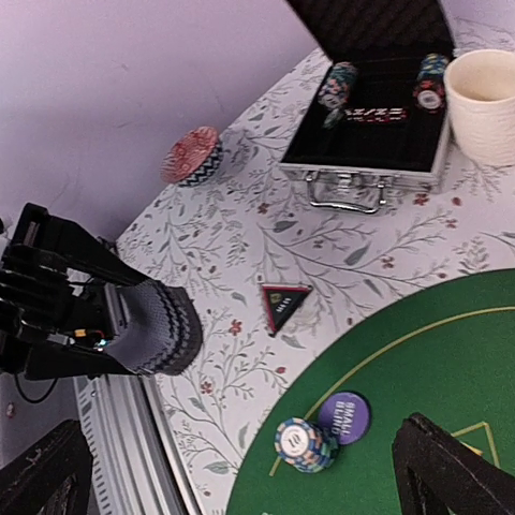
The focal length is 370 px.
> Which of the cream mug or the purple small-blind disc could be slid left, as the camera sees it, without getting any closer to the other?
the purple small-blind disc
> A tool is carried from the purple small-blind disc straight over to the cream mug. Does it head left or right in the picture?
right
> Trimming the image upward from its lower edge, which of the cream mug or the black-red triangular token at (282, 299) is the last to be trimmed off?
the cream mug
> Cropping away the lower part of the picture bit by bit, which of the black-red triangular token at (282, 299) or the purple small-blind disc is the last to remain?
the black-red triangular token
